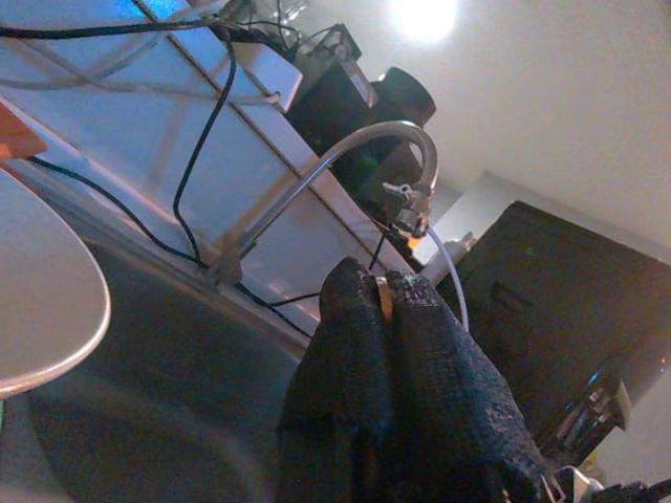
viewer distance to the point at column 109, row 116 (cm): 48.2
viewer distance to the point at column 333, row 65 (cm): 72.1
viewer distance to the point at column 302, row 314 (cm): 79.1
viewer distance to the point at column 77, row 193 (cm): 47.8
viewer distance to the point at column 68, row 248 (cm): 20.6
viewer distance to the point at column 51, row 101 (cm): 44.8
